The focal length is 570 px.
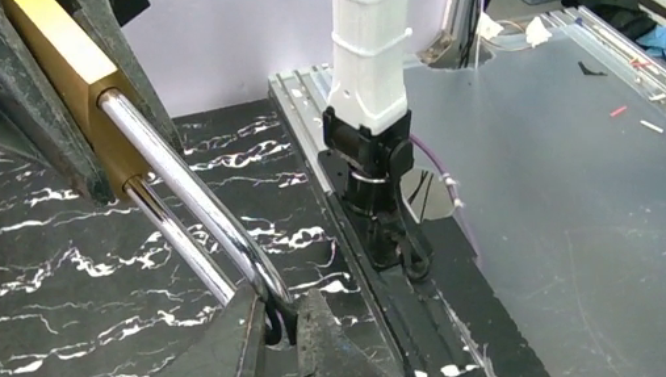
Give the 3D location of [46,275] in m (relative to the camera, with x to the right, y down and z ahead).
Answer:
(-0.315, 0.095, 0.594)

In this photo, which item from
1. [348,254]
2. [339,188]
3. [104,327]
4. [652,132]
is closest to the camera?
[104,327]

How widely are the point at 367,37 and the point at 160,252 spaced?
32.6 cm

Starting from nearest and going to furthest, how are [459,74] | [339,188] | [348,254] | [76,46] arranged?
[76,46], [348,254], [339,188], [459,74]

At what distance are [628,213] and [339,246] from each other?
347mm

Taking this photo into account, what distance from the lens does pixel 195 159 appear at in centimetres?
73.8

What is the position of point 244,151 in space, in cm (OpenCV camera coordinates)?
(-11.8, -4.8, 75.0)

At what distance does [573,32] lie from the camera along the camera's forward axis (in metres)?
0.988

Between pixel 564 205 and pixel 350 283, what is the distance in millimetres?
287

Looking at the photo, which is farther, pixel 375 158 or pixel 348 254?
pixel 348 254

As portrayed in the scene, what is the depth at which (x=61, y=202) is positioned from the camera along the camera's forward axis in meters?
0.672

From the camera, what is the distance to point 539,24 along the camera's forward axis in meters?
0.967

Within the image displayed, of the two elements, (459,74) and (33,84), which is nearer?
(33,84)

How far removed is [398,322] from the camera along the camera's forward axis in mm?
569

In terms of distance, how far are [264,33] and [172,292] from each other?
40.8cm

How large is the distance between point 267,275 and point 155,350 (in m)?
0.460

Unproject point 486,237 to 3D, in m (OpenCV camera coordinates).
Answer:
(0.174, 0.057, 0.662)

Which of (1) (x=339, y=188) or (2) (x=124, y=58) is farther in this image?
(1) (x=339, y=188)

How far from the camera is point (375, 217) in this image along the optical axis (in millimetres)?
648

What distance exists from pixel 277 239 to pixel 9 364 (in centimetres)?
30.3

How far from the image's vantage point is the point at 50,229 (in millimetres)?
643

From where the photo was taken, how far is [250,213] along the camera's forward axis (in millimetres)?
671

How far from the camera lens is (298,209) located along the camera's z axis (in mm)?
678
